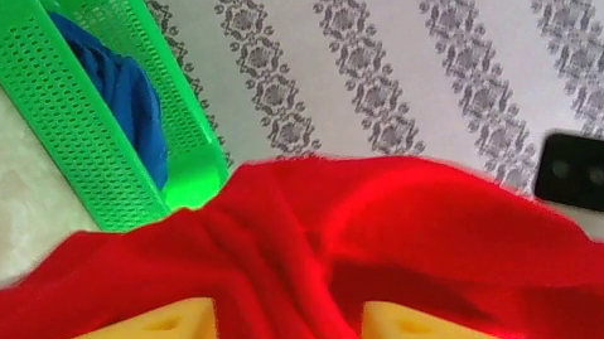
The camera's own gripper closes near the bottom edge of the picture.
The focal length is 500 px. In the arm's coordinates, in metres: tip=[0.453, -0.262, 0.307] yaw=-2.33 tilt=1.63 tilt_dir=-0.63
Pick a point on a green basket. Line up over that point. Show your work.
Green basket: pixel (52, 90)
Where the gripper would land: below the image
Error right in the image ≈ -0.065 m
Error up in the image ≈ 0.372 m
Image right, in the arm's axes = (cos(yaw), sin(yaw)) = (cos(-2.33), sin(-2.33)) = (-0.688, -0.725)
Image up, in the arm's axes = (-sin(yaw), cos(yaw)) = (0.725, -0.688)
Move = error right × image right + error up × image up = -0.065 × (-0.688, -0.725) + 0.372 × (0.725, -0.688) = (0.314, -0.209) m
New position = tip + move = (0.453, -0.262) + (0.314, -0.209) = (0.767, -0.471) m
Distance to move = √(0.314² + (-0.209)²) = 0.377 m
Lined up to begin with (within 0.02 m)? 0.377 ≥ 0.02, so no
